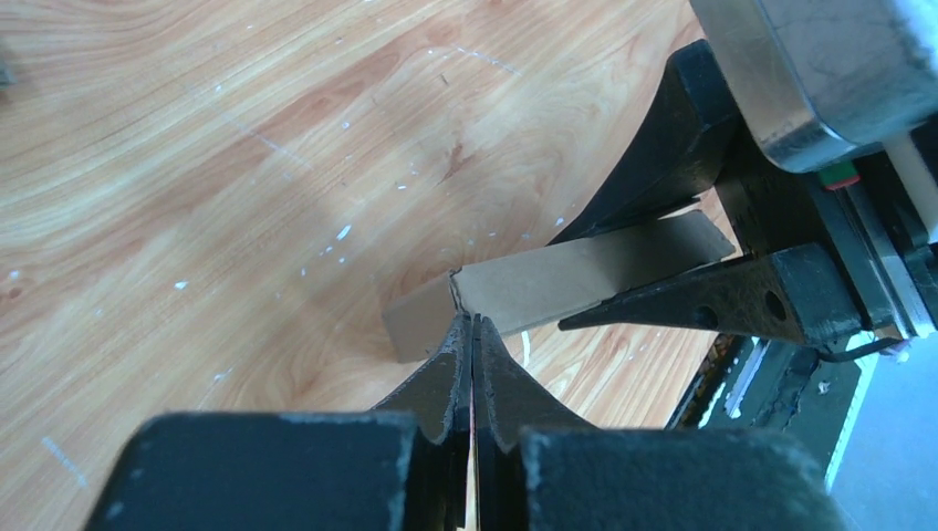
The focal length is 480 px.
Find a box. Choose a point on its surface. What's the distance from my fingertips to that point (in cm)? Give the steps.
Where the fingertips would meet: pixel (473, 326), depth ≈ 14.9 cm
Box: pixel (535, 287), depth ≈ 16.5 cm
Ahead = object depth - fingertip depth = 16.5 - 14.9 = 1.6 cm
Right of the fingertips ≈ 2.2 cm
Down from the fingertips ≈ -1.2 cm
Distance = √(ahead² + right² + down²) = √(1.6² + 2.2² + (-1.2)²) = 3.0 cm
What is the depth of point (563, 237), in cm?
19.4
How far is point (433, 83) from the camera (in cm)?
26.1
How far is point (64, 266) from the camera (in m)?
0.176
